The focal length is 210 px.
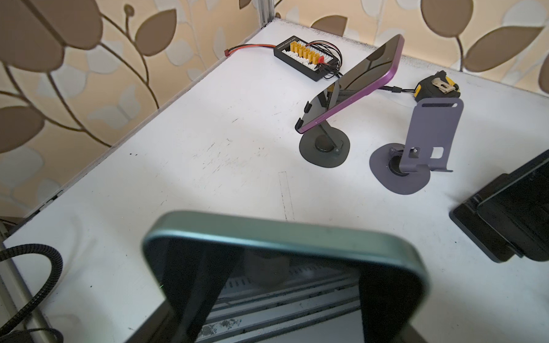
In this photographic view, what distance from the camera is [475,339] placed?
215 mm

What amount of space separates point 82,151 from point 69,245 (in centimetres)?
18.9

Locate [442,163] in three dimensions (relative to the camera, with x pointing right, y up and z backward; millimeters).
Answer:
(215, 10, -260)

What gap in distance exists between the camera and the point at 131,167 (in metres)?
0.363

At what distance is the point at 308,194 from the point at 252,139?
139 millimetres

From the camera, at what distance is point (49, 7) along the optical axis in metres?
0.295

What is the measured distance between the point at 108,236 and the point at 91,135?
8.61 inches

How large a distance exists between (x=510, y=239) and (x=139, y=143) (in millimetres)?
558

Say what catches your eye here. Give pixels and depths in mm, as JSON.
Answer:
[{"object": "green-edged phone", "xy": [281, 232], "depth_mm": 47}]

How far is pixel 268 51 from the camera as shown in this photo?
50.1 cm

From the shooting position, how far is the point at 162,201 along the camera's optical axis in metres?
0.325

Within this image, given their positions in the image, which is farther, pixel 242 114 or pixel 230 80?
pixel 230 80

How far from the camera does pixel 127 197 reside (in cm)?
33.4

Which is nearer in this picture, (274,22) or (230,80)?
(230,80)

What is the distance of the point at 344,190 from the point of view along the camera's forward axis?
0.309 metres

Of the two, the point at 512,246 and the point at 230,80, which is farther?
the point at 230,80

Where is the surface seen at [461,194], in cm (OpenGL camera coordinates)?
(26.7, -3.1, -29.0)

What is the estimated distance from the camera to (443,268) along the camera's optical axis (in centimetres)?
24.8
